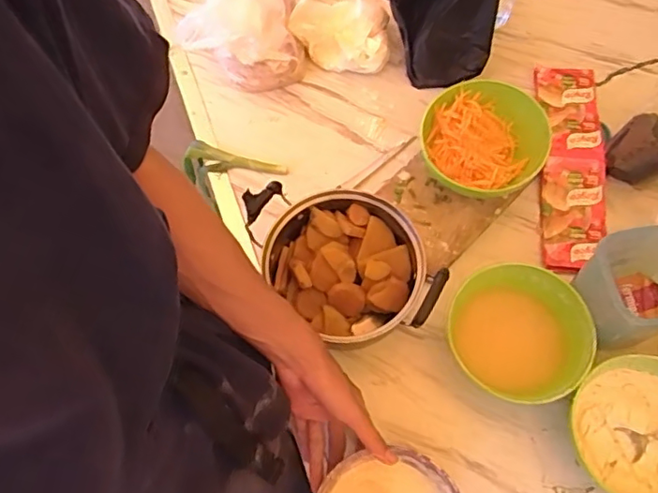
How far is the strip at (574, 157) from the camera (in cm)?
77.3
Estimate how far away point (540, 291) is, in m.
0.615
